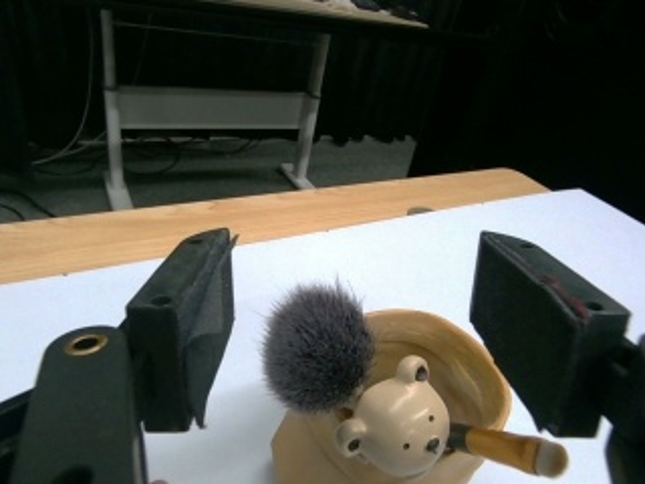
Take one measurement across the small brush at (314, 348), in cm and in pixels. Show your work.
Physical size ≈ 2.4 cm
Edges: (262, 351), (374, 345)
Size in the image = √((374 − 262)² + (351 − 345)²) = 112 px
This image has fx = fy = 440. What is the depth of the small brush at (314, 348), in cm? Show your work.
Depth = focal length × physical size / size in the image = 440 × 2.4 / 112 = 9.4 cm
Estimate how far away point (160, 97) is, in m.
1.49
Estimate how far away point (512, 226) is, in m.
0.45
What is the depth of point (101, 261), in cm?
32.2
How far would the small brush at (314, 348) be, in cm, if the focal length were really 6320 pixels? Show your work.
Depth = focal length × physical size / size in the image = 6320 × 2.4 / 112 = 135.4 cm
